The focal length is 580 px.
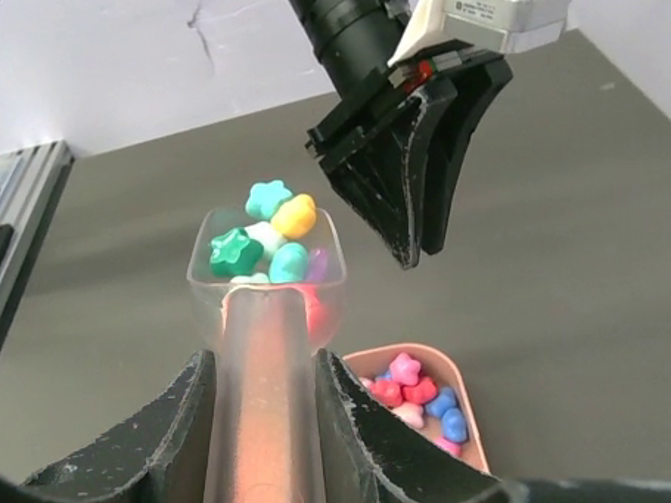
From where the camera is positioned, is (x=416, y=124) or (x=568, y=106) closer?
(x=416, y=124)

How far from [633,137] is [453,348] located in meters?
0.308

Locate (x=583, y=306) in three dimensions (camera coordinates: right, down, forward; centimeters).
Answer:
(19.1, 4.3, 46.2)

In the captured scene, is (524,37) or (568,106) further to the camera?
(568,106)

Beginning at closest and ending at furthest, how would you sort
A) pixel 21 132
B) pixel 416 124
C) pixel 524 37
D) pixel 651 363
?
pixel 524 37
pixel 416 124
pixel 651 363
pixel 21 132

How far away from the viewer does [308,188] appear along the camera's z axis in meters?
0.647

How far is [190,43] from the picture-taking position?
2.651ft

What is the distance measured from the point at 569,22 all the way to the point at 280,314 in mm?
774

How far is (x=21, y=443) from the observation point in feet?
1.536

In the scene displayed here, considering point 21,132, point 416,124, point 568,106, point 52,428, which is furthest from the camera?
point 21,132

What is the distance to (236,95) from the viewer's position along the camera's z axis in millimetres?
863

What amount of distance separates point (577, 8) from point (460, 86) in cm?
54.9

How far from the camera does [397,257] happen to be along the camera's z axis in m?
0.371

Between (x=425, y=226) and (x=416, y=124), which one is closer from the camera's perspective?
(x=416, y=124)

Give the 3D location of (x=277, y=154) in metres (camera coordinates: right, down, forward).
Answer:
(-0.071, -0.118, 0.711)

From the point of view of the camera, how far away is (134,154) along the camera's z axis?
0.791 metres

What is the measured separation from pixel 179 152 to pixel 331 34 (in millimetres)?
486

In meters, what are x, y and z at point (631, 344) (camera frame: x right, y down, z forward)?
(0.212, 0.067, 0.430)

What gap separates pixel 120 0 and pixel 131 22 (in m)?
0.031

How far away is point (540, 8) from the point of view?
0.839 feet

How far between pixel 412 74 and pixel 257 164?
1.407 ft

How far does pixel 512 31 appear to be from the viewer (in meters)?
0.254

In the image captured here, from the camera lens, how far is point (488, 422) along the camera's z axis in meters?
0.406
